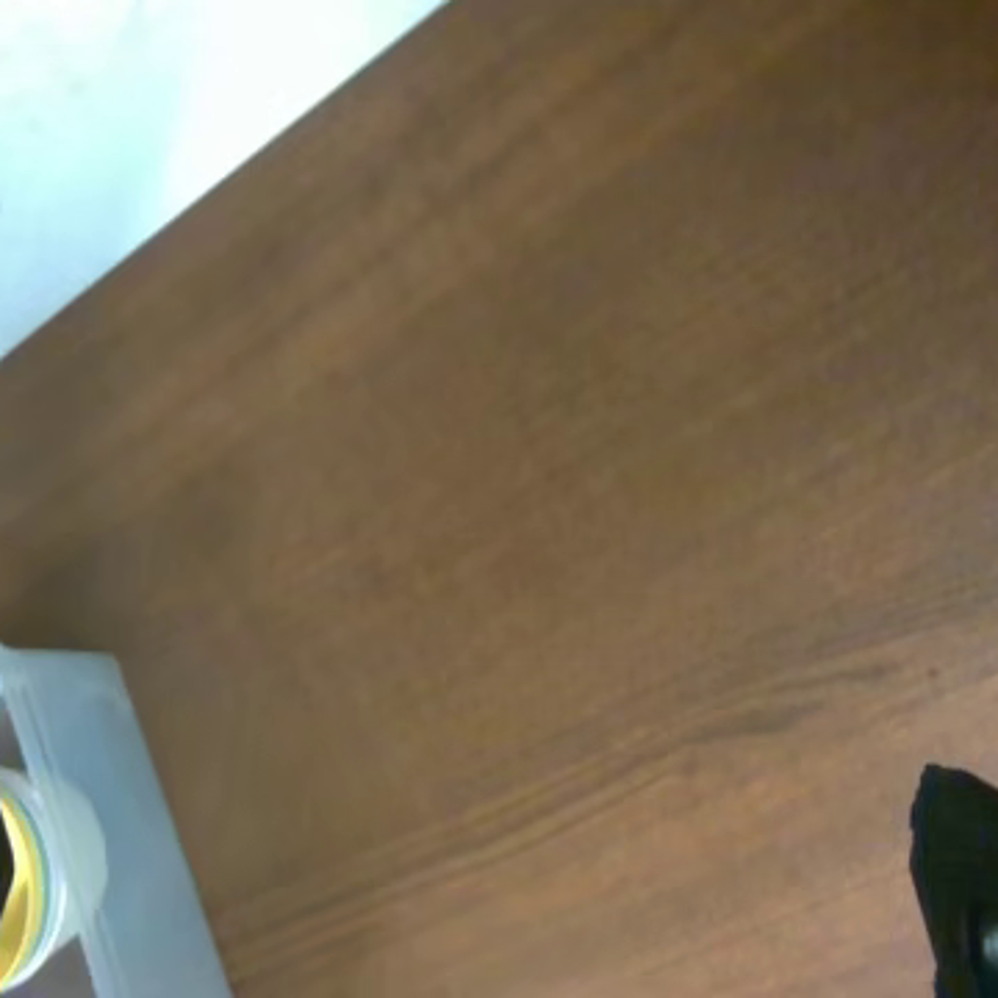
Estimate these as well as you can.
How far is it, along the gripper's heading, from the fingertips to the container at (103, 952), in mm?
210 mm
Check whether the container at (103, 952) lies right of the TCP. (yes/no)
no
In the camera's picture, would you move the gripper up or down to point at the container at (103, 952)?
down
